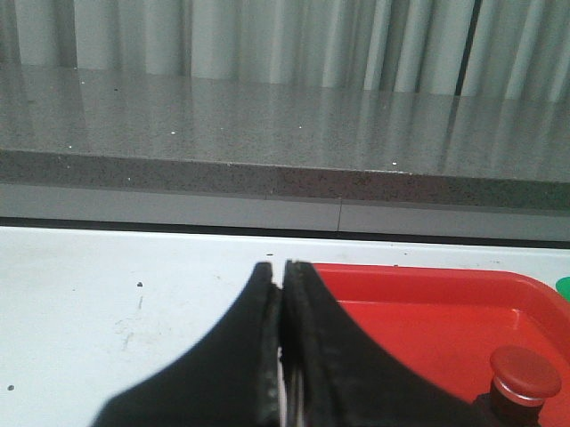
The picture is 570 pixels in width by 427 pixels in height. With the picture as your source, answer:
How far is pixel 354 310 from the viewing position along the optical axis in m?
0.425

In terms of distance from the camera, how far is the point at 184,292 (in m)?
0.434

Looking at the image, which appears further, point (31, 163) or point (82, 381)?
point (31, 163)

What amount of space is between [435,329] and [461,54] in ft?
2.775

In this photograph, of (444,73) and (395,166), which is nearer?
(395,166)

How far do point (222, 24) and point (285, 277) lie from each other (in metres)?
0.995

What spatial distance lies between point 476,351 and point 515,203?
24.0cm

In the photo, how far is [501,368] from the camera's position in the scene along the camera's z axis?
257mm

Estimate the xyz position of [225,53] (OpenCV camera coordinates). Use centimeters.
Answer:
(-14.3, -33.4, 104.3)

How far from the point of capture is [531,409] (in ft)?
0.814

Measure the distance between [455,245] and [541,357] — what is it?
309 mm

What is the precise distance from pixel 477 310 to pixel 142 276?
1.119 feet

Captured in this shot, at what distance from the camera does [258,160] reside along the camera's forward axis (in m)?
0.533

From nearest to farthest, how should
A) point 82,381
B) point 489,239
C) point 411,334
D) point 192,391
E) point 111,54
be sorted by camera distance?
point 192,391 → point 82,381 → point 411,334 → point 489,239 → point 111,54

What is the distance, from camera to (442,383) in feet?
1.125

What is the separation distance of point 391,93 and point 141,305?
0.836 meters

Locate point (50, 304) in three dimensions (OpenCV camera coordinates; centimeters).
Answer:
(-21.5, 10.2, 40.3)

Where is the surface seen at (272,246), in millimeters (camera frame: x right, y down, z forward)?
(-16, 65, 533)

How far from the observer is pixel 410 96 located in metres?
1.053

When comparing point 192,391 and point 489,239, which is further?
point 489,239

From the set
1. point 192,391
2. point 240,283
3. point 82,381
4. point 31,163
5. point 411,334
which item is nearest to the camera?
point 192,391

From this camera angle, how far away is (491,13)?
1017 millimetres

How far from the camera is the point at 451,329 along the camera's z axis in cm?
40.7
